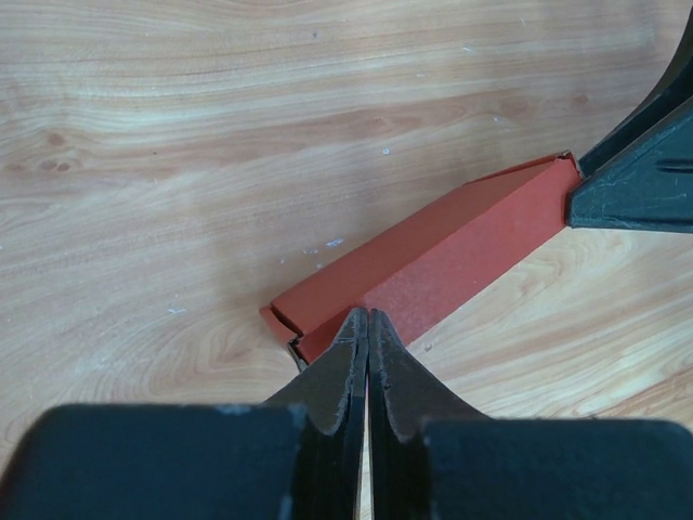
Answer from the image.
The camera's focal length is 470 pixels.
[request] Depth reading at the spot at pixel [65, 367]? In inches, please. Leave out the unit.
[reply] 7.9
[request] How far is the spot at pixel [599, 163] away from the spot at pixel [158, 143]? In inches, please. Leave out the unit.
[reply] 7.5
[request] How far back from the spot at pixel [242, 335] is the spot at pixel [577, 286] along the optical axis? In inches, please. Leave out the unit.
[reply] 2.2
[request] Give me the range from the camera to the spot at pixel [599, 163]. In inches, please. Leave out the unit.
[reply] 7.7
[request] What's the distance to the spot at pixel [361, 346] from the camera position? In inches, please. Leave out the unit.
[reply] 4.3
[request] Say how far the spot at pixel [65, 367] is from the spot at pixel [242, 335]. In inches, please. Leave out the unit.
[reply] 2.9
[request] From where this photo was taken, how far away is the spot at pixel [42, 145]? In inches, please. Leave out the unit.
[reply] 7.7
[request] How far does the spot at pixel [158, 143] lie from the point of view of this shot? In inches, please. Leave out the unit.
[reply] 8.2
